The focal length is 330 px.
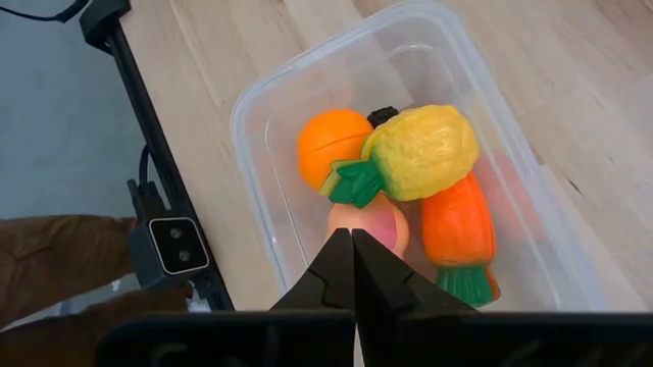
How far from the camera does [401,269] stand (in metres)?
0.07

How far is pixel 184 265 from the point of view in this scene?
9.29 inches

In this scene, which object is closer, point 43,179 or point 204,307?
point 204,307

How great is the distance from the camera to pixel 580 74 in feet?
0.66

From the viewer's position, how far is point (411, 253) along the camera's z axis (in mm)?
222

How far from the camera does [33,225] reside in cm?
82.1

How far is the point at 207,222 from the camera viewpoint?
27.7cm

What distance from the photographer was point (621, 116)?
0.19 metres

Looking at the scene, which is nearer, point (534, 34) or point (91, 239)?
point (534, 34)

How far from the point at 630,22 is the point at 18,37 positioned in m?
2.38

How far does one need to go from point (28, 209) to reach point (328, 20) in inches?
74.84

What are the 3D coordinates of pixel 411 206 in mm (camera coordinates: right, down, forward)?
(58, 14, 221)

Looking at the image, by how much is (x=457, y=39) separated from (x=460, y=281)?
124 mm

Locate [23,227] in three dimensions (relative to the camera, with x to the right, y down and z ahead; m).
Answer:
(-0.741, 0.105, 0.806)

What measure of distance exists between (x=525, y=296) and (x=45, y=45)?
7.153 ft

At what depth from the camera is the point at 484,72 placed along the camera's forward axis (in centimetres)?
14.5

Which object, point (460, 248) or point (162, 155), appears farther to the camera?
point (162, 155)
